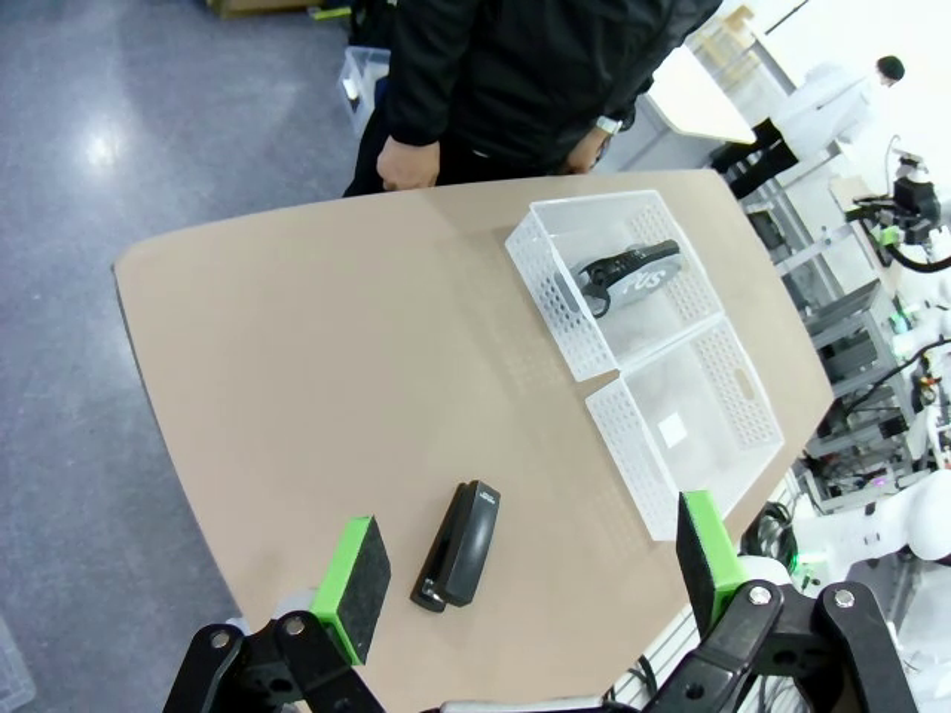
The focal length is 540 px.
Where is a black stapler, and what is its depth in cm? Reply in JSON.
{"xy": [450, 572], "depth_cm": 40.6}
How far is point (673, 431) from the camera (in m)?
0.69
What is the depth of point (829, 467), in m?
2.46
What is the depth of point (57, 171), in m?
1.17
